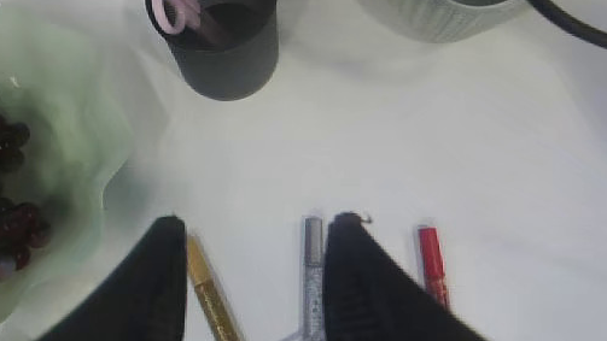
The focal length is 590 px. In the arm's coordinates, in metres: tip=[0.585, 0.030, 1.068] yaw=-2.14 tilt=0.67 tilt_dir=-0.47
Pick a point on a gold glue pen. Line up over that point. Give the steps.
Gold glue pen: at (221, 323)
Spot straight below the gripper: (282, 279)
Gap right in the picture: about -0.041 m
Gap up in the picture: about -0.029 m
Picture right, in the arm's axes = (cos(yaw), sin(yaw)) = (cos(-2.14), sin(-2.14)) = (-0.539, -0.842)
Picture up, in the arm's axes = (-sin(yaw), cos(yaw)) = (0.842, -0.539)
Move = gap right * picture right + gap up * picture up = -0.041 * (-0.539, -0.842) + (-0.029) * (0.842, -0.539) = (-0.002, 0.050) m
Target = tip + move = (0.585, 0.030) + (-0.002, 0.050) = (0.583, 0.080) m
Length of the move = sqrt((-0.002)^2 + 0.050^2) = 0.050 m
Lined up to begin with (within 0.02 m)? 0.050 >= 0.02, so no
